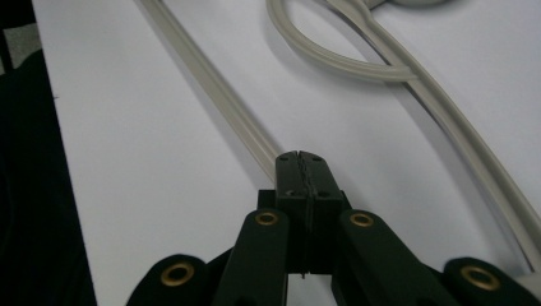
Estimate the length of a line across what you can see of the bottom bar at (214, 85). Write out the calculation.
Physical size ≈ 1.3 cm
Edges: (206, 92), (223, 79)
Size in pixels = √((223 − 206)² + (92 − 79)²) = 21 px
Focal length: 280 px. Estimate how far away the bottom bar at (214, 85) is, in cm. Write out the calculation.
Depth = focal length × physical size / size in pixels = 280 × 1.3 / 21 = 17.3 cm
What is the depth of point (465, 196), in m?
0.102
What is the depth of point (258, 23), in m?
0.187
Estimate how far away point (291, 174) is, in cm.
8.8
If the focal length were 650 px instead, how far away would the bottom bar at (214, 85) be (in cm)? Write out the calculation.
Depth = focal length × physical size / size in pixels = 650 × 1.3 / 21 = 40.2 cm
